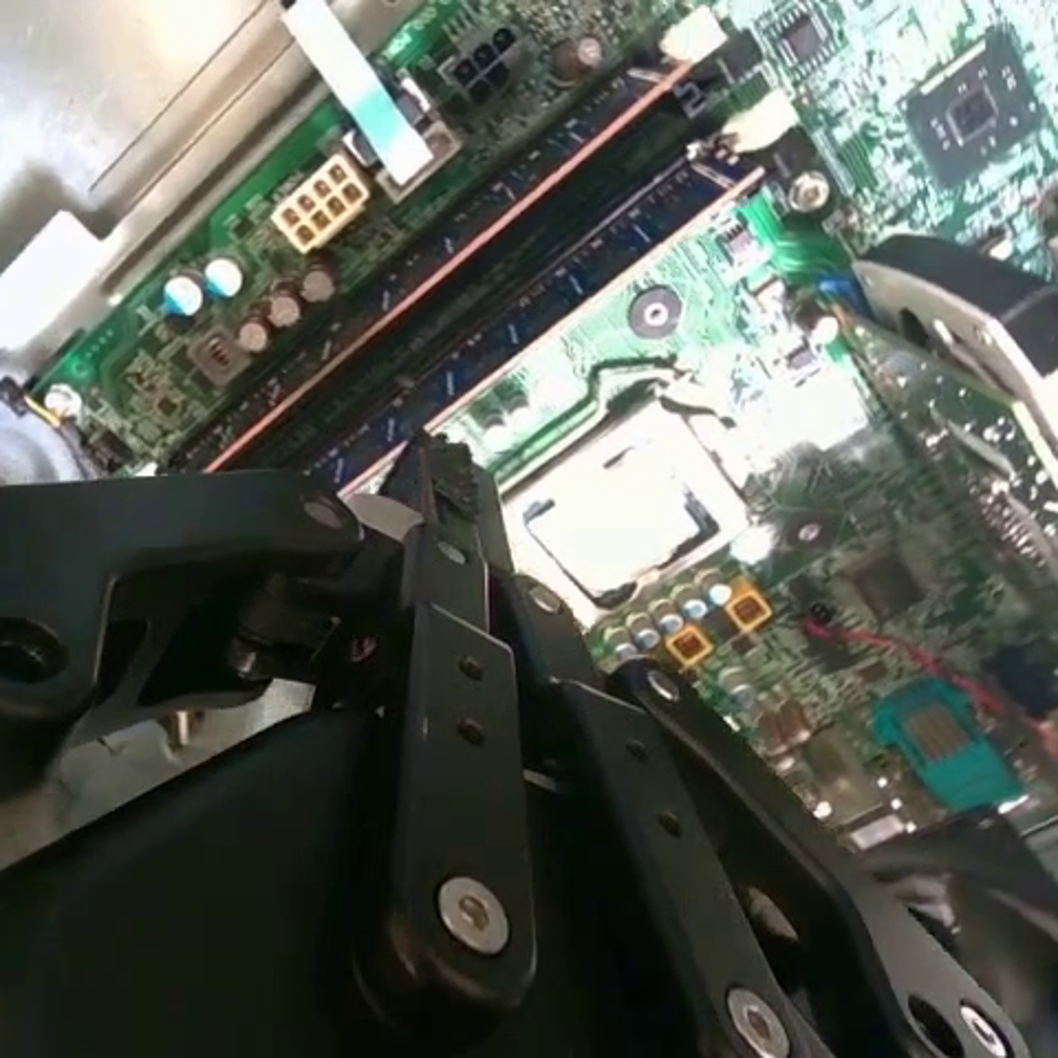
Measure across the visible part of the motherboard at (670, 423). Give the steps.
True size ≈ 19.8 cm
Opposite edges: (56, 423), (1045, 423)
Apparent size = 1045 - 56 = 989 px
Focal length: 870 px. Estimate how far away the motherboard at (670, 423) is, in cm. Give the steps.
Depth = focal length * true size / apparent size = 870 * 19.8 / 989 = 17.4 cm
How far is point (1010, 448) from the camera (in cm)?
14.7
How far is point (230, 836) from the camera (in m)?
0.067
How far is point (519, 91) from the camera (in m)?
0.172
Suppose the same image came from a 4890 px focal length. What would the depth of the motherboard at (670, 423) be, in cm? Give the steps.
Depth = focal length * true size / apparent size = 4890 * 19.8 / 989 = 97.9 cm
